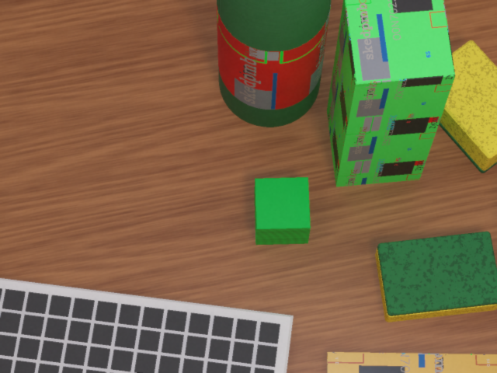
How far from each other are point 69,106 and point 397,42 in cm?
34.2

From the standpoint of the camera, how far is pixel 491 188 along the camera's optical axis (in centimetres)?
126.0

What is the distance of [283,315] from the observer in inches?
47.60

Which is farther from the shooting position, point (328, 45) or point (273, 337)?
point (328, 45)

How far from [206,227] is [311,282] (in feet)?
0.32

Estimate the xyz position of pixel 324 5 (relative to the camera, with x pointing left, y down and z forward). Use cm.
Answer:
(-5.6, -13.3, 109.9)

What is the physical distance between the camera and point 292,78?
1.19 meters

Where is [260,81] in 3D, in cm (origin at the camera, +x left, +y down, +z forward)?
(-1.0, -8.3, 118.7)

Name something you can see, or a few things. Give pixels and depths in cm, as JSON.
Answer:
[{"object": "sponge", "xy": [437, 276], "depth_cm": 120.6}, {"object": "box", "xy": [387, 88], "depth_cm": 106.6}]

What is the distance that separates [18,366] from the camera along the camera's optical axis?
3.901 ft

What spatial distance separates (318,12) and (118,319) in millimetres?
303

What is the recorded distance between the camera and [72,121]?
4.191 ft

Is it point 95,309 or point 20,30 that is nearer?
point 95,309

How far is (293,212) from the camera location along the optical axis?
3.955 feet

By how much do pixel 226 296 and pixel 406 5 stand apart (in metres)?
0.30

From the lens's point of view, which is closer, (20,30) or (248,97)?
(248,97)

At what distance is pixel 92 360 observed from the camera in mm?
1191

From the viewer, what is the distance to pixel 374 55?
1.06 meters
